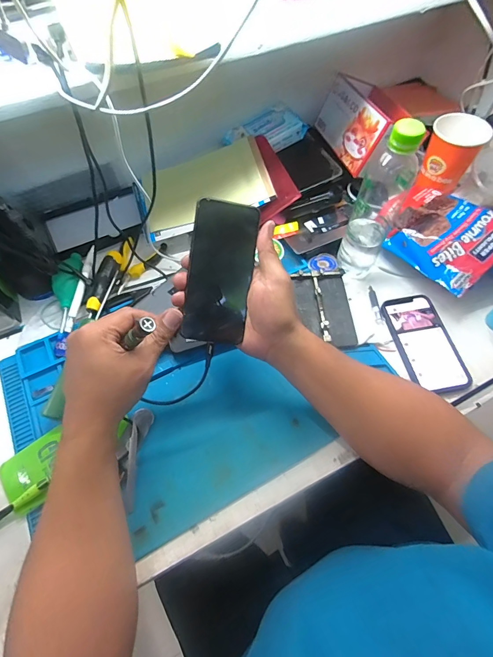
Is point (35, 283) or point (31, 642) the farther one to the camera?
point (35, 283)

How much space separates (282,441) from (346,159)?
1.594 ft

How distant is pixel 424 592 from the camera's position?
11.83 inches

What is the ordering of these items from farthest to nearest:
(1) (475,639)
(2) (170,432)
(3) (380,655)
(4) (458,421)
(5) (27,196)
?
(5) (27,196) → (2) (170,432) → (4) (458,421) → (3) (380,655) → (1) (475,639)

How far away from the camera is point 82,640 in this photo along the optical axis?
0.288 m

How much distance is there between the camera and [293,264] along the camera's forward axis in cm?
55.6

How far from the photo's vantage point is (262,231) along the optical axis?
368mm

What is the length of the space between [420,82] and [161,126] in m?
0.602

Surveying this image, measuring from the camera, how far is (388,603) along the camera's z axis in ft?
1.032

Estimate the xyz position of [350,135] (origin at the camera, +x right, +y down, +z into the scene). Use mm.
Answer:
(179, -332, 580)

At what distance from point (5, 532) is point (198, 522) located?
0.740 feet

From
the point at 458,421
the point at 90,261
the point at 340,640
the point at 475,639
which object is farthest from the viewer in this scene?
the point at 90,261

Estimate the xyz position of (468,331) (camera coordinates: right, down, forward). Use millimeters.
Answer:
(331, 4, 504)

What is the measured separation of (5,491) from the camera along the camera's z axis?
0.402 meters

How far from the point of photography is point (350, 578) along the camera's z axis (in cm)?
38.8

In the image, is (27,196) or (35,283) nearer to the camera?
(35,283)

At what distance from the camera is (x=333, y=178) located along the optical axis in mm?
596

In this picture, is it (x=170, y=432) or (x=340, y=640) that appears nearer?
(x=340, y=640)

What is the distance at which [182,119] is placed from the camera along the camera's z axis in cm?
64.3

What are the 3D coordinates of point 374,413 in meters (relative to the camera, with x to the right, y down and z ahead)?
(0.137, 0.091, 0.360)

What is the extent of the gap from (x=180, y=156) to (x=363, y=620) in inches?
29.81

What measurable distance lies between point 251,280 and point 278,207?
0.224 metres

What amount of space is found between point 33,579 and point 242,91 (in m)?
0.785
